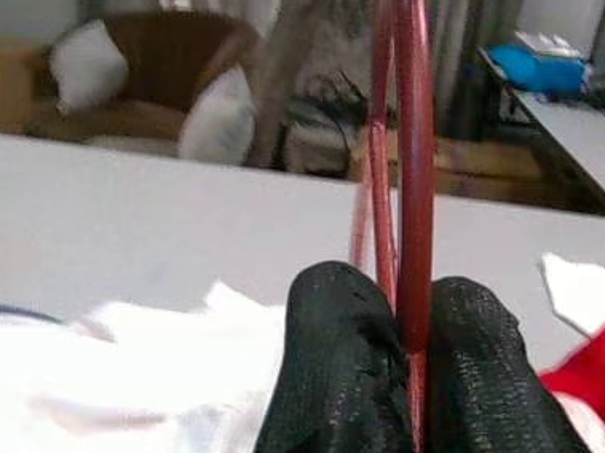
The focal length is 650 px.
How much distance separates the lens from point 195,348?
1.069 feet

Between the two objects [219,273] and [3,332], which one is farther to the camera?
[219,273]

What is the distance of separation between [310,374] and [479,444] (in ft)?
0.060

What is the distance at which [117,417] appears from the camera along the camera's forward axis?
10.81 inches

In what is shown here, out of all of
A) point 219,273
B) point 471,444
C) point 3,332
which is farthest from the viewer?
point 219,273

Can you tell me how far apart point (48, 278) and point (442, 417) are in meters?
0.440

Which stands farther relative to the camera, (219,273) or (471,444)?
(219,273)

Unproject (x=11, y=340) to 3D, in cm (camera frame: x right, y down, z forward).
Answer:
(-12.9, 5.1, 29.9)

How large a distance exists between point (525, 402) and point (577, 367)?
9.28 inches

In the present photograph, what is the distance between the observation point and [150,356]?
0.312 metres

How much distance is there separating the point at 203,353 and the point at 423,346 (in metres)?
0.254

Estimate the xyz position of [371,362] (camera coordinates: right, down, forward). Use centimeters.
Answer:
(0.7, 1.5, 6.8)

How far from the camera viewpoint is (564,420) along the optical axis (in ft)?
0.210

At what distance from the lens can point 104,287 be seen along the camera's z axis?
45.8cm

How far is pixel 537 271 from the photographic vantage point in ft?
1.782

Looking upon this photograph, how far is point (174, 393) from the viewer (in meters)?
0.292

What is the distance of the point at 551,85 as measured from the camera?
1352 mm

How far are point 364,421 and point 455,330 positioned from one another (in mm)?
22

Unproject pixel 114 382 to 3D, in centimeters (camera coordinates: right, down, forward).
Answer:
(-8.3, 6.9, 29.1)

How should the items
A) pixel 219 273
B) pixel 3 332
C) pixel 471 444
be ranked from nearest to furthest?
pixel 471 444 < pixel 3 332 < pixel 219 273

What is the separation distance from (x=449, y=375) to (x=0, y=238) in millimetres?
505

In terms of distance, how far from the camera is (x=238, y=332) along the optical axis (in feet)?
1.123
